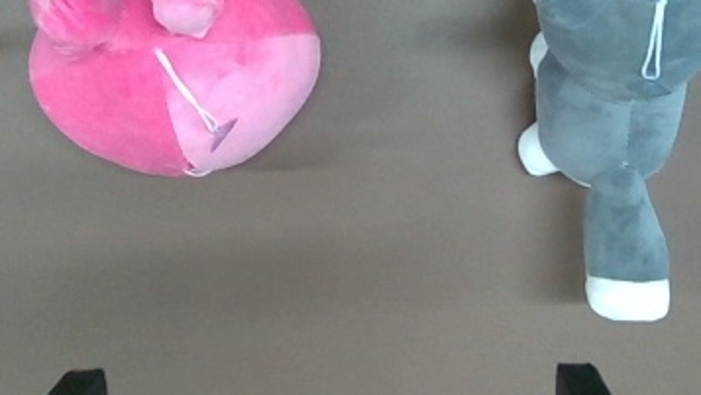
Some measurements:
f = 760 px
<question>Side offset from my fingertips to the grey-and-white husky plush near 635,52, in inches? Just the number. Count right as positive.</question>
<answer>+6.2</answer>
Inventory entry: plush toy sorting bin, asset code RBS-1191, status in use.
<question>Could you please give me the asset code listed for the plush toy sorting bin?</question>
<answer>The asset code listed is RBS-1191.</answer>
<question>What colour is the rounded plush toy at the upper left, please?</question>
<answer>The rounded plush toy is pink, in a darker and a lighter shade.</answer>
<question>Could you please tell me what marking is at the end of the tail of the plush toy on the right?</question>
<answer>A white tip</answer>
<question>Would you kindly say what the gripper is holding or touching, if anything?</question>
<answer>The gripper does not appear to be holding or touching anything.</answer>
